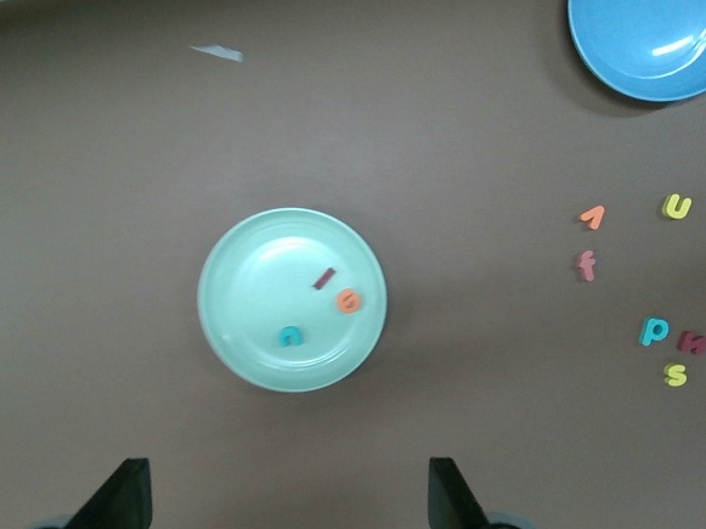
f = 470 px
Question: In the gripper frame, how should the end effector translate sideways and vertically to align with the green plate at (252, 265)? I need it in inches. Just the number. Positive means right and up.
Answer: (-2.6, 2.3)

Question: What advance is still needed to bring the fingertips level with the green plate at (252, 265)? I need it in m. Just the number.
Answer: 0.354

